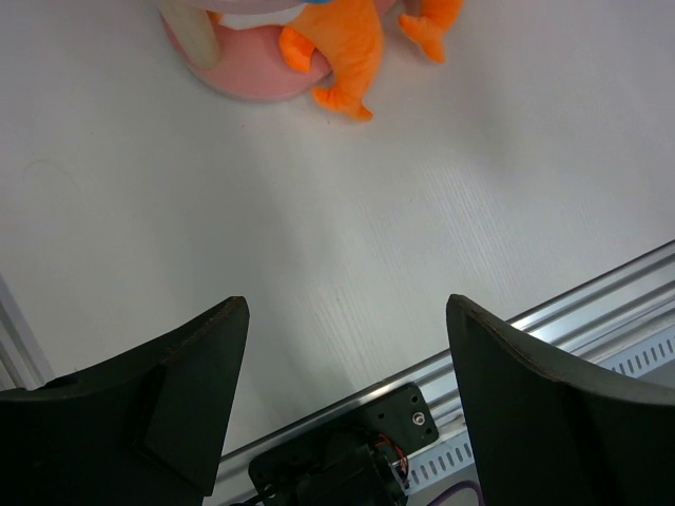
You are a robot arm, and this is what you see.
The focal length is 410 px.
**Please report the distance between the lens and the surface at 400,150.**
The camera is 17.0 in from the surface at 400,150.

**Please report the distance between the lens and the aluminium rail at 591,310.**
The camera is 18.5 in from the aluminium rail at 591,310.

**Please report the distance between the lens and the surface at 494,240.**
The camera is 17.7 in from the surface at 494,240.

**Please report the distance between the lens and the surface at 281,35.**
The camera is 14.1 in from the surface at 281,35.

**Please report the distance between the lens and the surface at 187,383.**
The camera is 3.7 in from the surface at 187,383.

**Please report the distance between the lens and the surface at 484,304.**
The camera is 17.8 in from the surface at 484,304.

